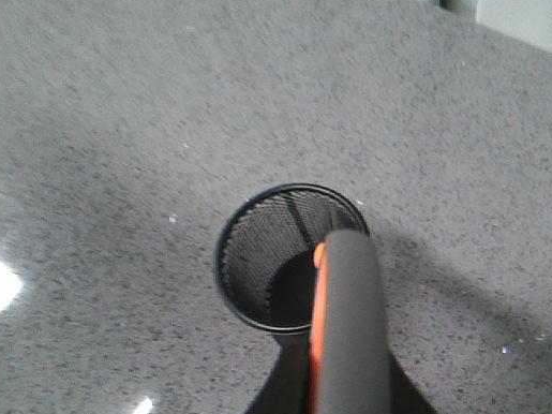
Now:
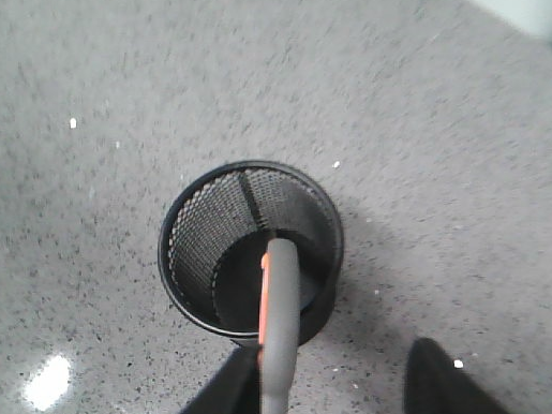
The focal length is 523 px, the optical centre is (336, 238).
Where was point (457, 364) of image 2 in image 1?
[504, 350]
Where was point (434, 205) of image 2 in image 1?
[472, 207]
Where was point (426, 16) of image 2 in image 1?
[455, 47]
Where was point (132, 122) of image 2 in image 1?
[205, 159]
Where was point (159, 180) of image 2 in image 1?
[227, 204]
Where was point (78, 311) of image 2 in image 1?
[163, 315]
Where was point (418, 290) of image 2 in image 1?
[461, 283]
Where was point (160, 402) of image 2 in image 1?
[231, 391]
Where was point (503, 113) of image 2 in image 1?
[532, 121]
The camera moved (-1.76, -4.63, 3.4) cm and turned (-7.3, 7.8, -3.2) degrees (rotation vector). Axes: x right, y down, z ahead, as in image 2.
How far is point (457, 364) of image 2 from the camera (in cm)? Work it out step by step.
Match in image 1: (504, 350)
Lens distortion: small
Without the rotation = (504, 350) rotated by (7.3, -7.8, 3.2) degrees = (422, 286)
Parallax in y = 286 - 364 = -78 px
Pixels from centre = 286 - 238 = 48 px
Depth = (focal length * move down - pixels from centre * move ahead) / parallax = (523 * (-4.63) - 48 * 3.4) / (-78) = (-2421.49 - 163.2) / (-78) = -2584.69 / (-78) = 33.1 cm
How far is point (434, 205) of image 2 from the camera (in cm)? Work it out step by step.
Match in image 1: (472, 207)
Lens distortion: small
Without the rotation = (472, 207) rotated by (7.3, -7.8, 3.2) degrees = (403, 147)
Parallax in y = 147 - 205 = -58 px
Pixels from centre = 147 - 238 = -91 px
Depth = (focal length * move down - pixels from centre * move ahead) / parallax = (523 * (-4.63) - (-91) * 3.4) / (-58) = (-2421.49 - (-309.4)) / (-58) = -2112.09 / (-58) = 36.4 cm
